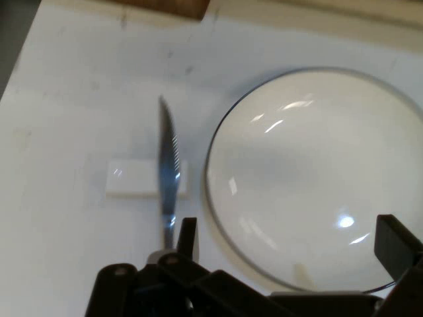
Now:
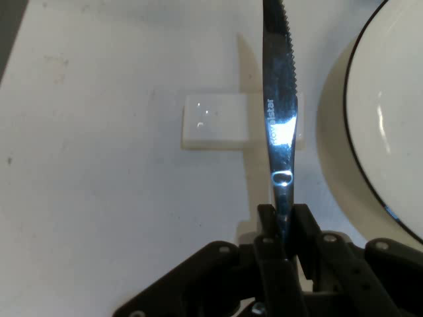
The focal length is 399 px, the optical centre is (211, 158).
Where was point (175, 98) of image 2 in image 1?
[104, 160]
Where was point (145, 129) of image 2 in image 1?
[81, 183]
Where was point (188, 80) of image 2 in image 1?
[114, 148]
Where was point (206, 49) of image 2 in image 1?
[128, 126]
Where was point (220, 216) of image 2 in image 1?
[128, 246]
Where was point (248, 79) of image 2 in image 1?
[156, 148]
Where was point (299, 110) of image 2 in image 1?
[183, 173]
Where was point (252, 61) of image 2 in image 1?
[160, 135]
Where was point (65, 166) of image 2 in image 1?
[22, 209]
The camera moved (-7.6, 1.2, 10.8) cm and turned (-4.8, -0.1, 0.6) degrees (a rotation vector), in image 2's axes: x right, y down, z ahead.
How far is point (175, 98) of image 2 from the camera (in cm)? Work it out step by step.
Match in image 1: (104, 160)
Lens distortion: small
Without the rotation = (104, 160) rotated by (4.8, 0.1, -0.6) degrees = (104, 128)
Disparity in x = 104 - 175 = -71 px
Pixels from centre = 104 - 211 = -107 px
Depth = (focal length × move right - pixels from centre × move ahead) / disparity = (399 × (-7.6) - (-107) × 10.8) / (-71) = (-3032.4 - (-1155.6)) / (-71) = -1876.8 / (-71) = 26.4 cm
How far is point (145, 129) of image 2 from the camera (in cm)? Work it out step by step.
Match in image 1: (81, 183)
Lens distortion: small
Without the rotation = (81, 183) rotated by (4.8, 0.1, -0.6) degrees = (82, 151)
Disparity in x = 82 - 145 = -63 px
Pixels from centre = 82 - 211 = -129 px
Depth = (focal length × move right - pixels from centre × move ahead) / disparity = (399 × (-7.6) - (-129) × 10.8) / (-63) = (-3032.4 - (-1393.2)) / (-63) = -1639.2 / (-63) = 26.0 cm
